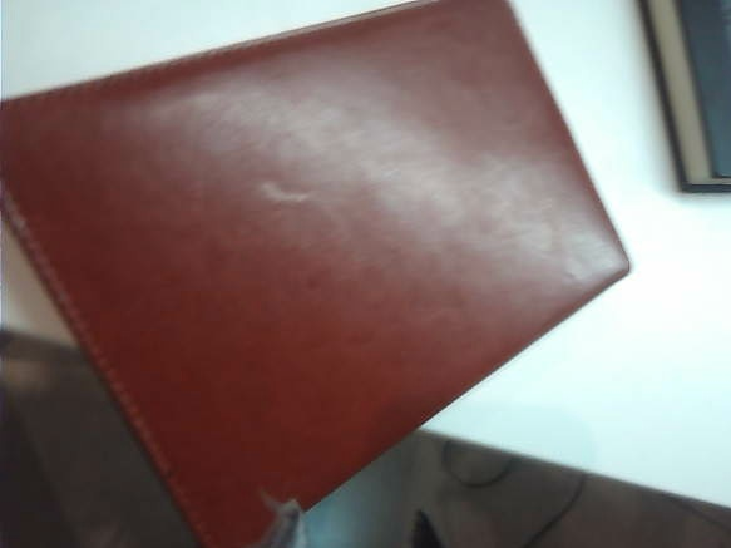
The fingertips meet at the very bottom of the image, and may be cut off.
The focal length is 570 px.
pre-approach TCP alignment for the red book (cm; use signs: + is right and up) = (-2.9, +0.1)
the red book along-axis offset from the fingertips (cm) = 11.2
